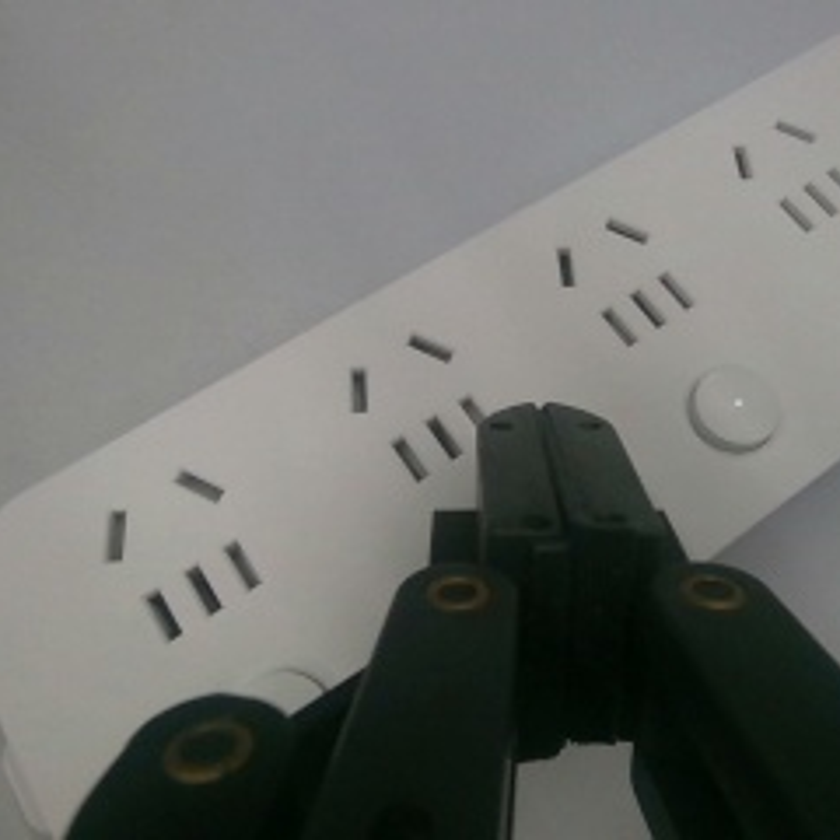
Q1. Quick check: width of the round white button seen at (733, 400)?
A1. 1.4 centimetres

